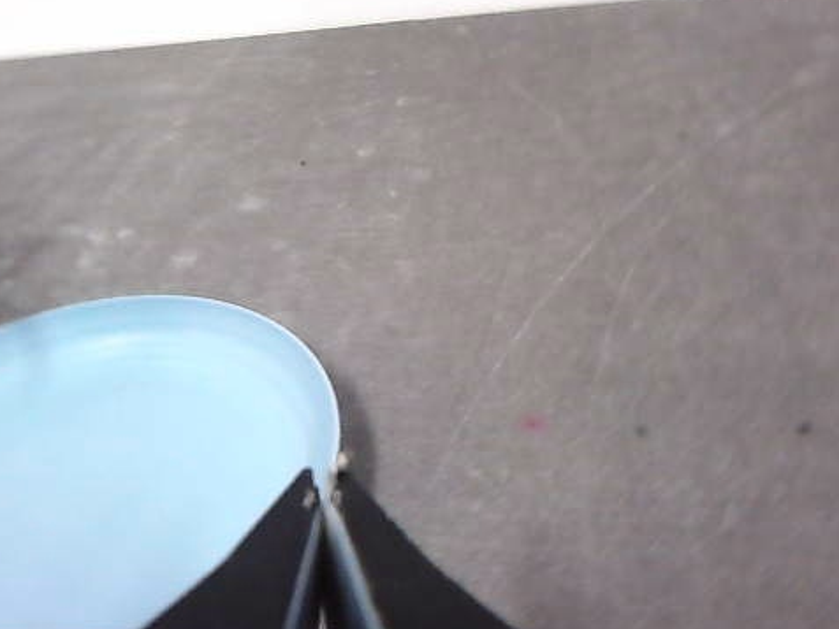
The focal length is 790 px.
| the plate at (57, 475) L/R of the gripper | left |
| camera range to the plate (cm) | 30.6 |
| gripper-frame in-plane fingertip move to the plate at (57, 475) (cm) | left: 10.2 / down: 8.8 |
